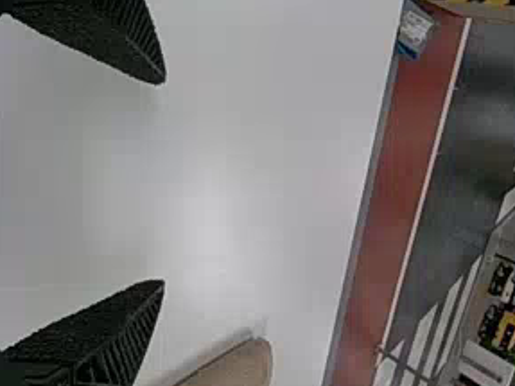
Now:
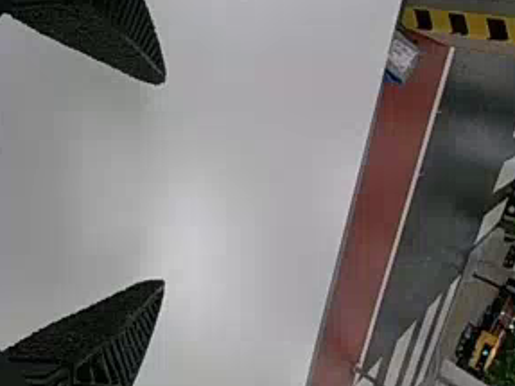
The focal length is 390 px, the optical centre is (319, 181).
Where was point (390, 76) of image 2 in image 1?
[404, 49]
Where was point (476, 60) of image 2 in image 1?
[494, 31]
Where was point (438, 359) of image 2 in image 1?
[461, 340]
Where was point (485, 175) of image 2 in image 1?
[505, 153]
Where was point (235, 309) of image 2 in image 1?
[252, 269]
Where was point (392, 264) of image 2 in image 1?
[412, 245]
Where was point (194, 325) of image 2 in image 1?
[209, 284]
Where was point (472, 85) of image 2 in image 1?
[490, 58]
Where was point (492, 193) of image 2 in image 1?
[513, 171]
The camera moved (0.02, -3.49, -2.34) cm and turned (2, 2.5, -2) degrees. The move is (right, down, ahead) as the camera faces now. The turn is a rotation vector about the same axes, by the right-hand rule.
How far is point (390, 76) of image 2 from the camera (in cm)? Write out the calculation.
Match in image 1: (404, 49)
Lens distortion: small
Without the rotation = (404, 49) rotated by (-2, -2.5, 2) degrees = (390, 68)
Shift in y = 68 - 76 = -8 px, too small to triangulate
Depth: about 206.6 cm
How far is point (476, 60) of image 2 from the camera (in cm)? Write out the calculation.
Match in image 1: (494, 31)
Lens distortion: small
Without the rotation = (494, 31) rotated by (-2, -2.5, 2) degrees = (477, 55)
Shift in y = 55 - 60 = -5 px, too small to triangulate
Depth: about 334.5 cm
